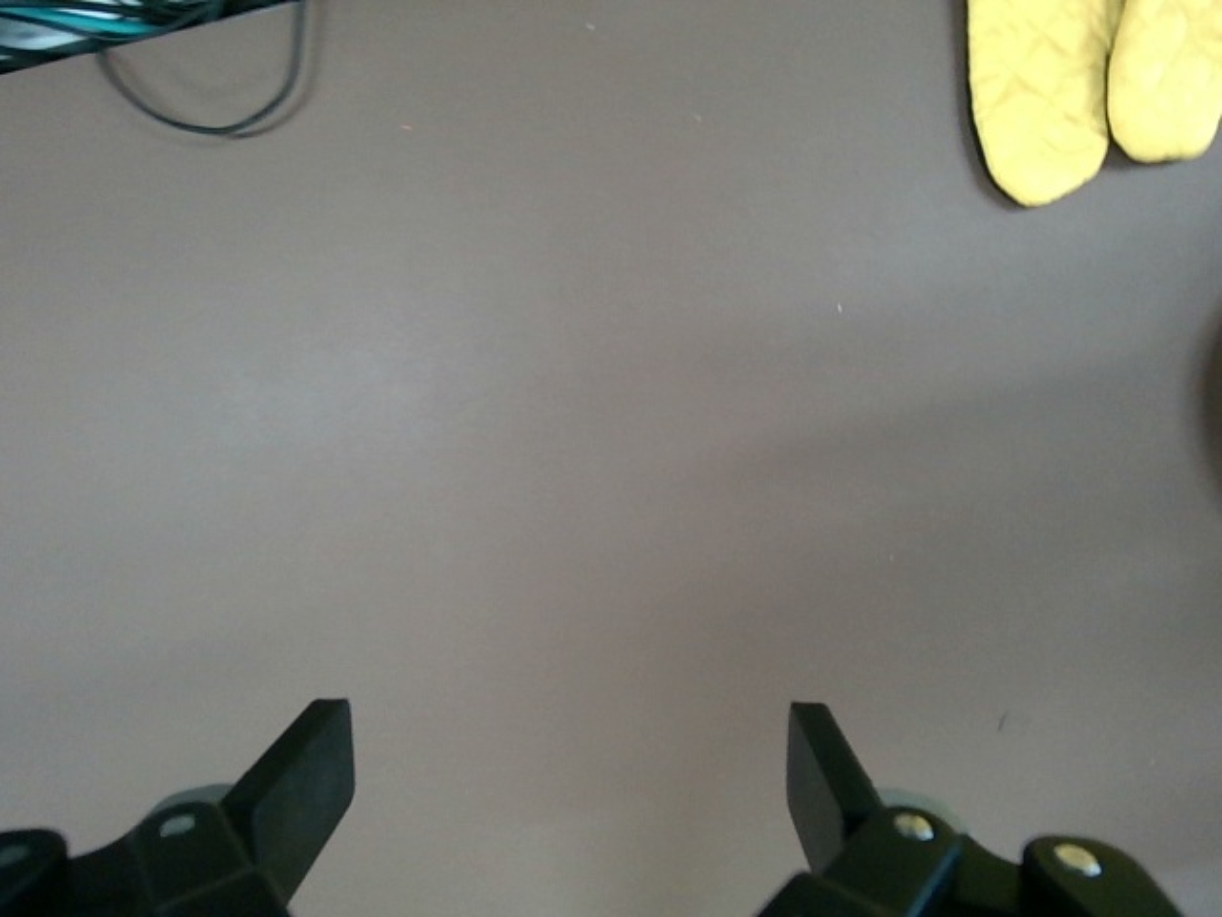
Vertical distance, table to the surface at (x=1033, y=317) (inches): 0.0
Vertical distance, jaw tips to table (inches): 17.0
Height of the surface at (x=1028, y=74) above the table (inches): 0.7
